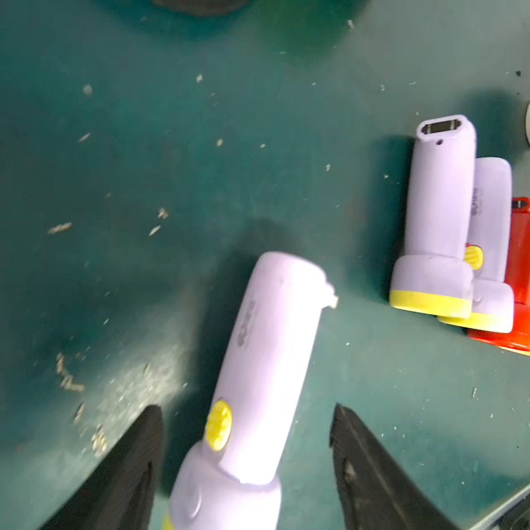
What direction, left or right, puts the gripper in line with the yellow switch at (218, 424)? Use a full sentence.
The lateral correction needed for the yellow switch at (218, 424) is to the left.
